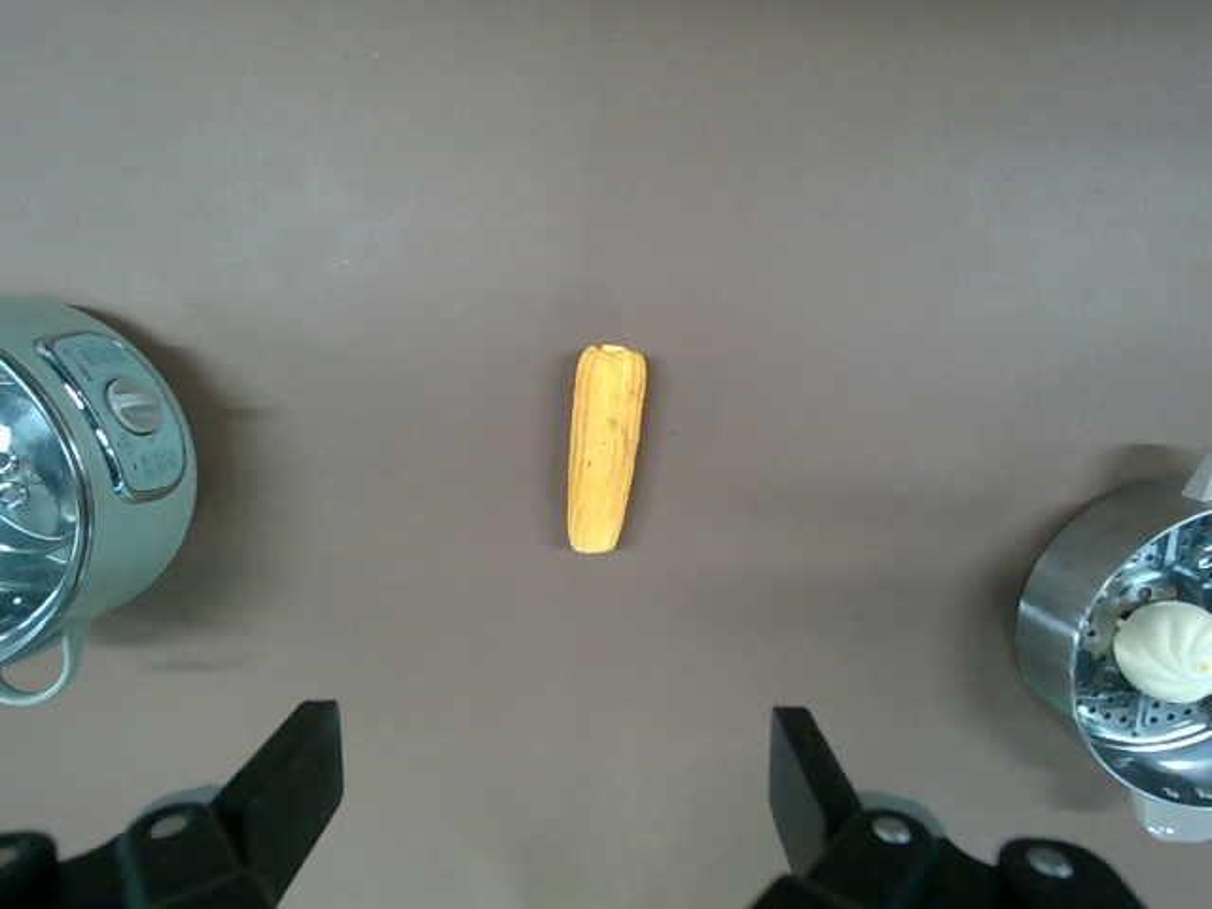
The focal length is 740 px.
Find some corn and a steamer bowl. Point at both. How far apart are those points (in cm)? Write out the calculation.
Corn: pixel (606, 449), depth ≈ 53.1 cm
Steamer bowl: pixel (1067, 597), depth ≈ 52.7 cm
Gap in the image plane ≈ 35.0 cm
Depth gap = 53.1 - 52.7 = 0.4 cm
Distance = √(gap in the image plane² + depth gap²) = √(35.0² + 0.4²) = 35.0 cm
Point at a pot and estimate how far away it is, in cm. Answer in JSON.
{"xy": [76, 500], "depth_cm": 45.3}
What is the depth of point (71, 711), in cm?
61.5
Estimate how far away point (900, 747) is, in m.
0.612
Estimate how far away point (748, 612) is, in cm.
59.4
